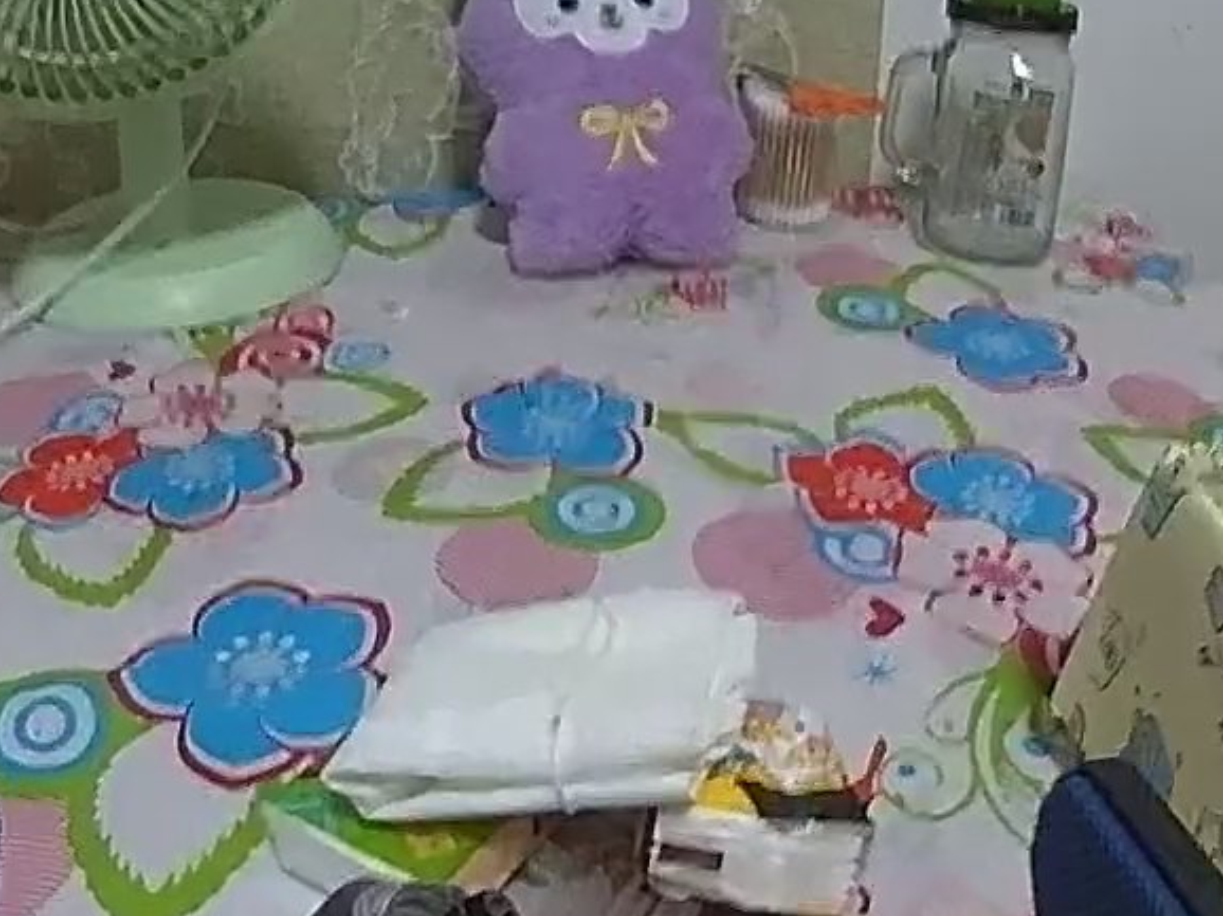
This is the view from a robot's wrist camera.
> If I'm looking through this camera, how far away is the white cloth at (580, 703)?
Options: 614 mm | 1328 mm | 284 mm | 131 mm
284 mm
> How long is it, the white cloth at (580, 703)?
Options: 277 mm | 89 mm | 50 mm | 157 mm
89 mm
